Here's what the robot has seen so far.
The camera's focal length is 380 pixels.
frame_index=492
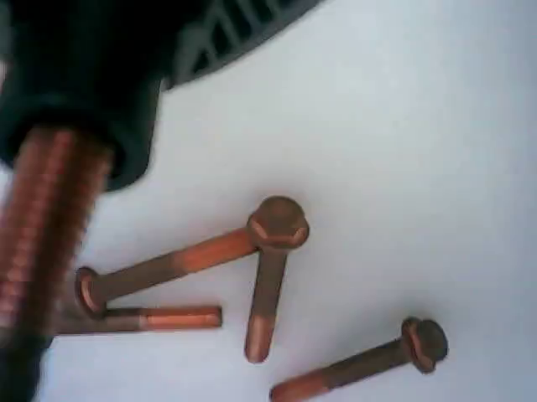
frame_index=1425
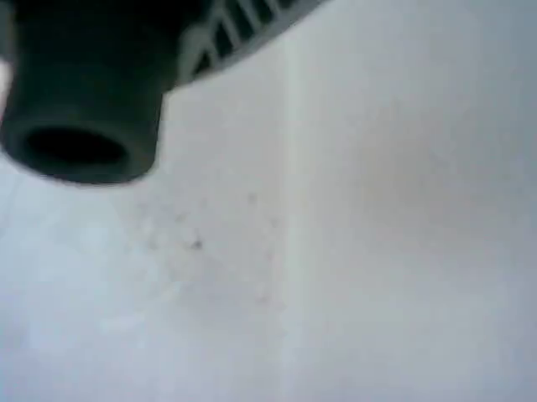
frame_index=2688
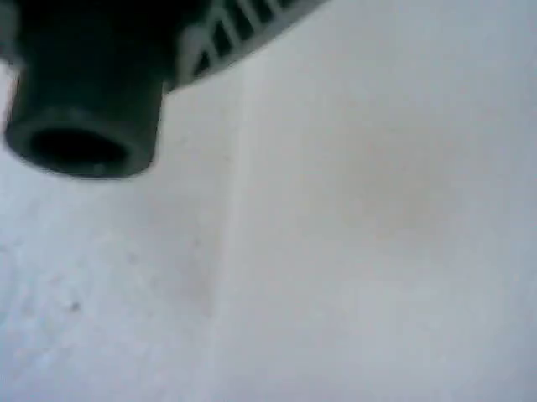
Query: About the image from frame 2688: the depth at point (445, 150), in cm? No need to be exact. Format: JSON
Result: {"answer_cm": 20}
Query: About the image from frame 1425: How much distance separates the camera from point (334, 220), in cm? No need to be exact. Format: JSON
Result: {"answer_cm": 20}
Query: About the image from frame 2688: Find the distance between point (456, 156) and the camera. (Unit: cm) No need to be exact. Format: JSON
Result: {"answer_cm": 20}
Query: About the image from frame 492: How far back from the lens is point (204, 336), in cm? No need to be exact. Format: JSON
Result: {"answer_cm": 22}
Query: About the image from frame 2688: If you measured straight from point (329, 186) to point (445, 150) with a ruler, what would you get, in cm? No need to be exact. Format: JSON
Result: {"answer_cm": 6}
